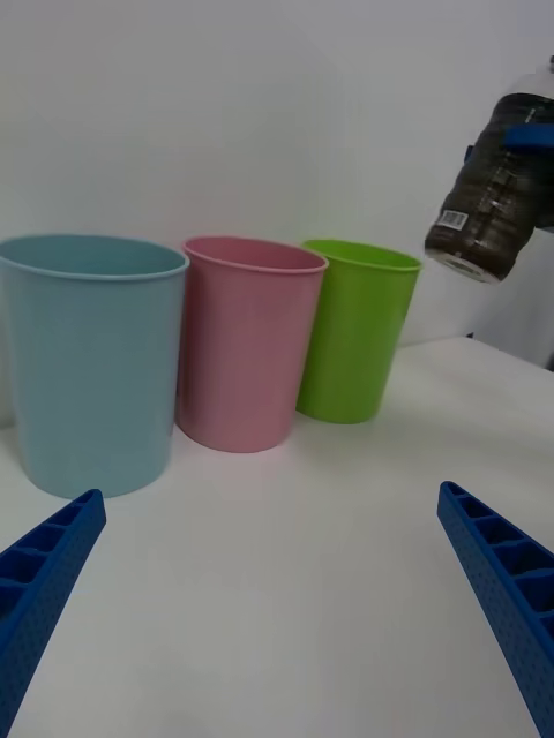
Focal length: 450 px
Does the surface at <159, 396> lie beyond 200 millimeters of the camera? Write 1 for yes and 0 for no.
1

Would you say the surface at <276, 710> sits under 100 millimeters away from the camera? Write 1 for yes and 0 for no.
0

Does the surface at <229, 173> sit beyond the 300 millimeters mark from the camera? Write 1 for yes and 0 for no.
1

